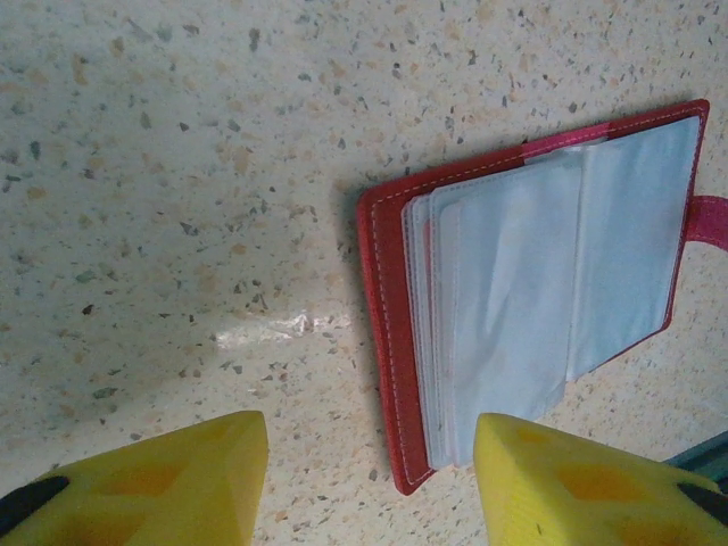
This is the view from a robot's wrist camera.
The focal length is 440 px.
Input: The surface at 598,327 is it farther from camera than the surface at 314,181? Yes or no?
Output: yes
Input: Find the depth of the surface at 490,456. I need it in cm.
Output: From the lens, the surface at 490,456 is about 8.1 cm away.
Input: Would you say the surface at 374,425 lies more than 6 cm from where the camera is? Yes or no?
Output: yes
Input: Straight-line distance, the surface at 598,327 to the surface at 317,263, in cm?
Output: The 3D distance between the surface at 598,327 and the surface at 317,263 comes to 12.5 cm.
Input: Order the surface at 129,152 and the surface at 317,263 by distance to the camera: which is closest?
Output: The surface at 129,152 and the surface at 317,263 differ in depth, and the closer of them is the surface at 129,152.
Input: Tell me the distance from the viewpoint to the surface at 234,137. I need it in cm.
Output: Seen from the camera, the surface at 234,137 lies at a depth of 9.4 cm.
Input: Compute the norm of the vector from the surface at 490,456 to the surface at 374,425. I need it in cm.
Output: The direct distance between the surface at 490,456 and the surface at 374,425 works out to 6.5 cm.
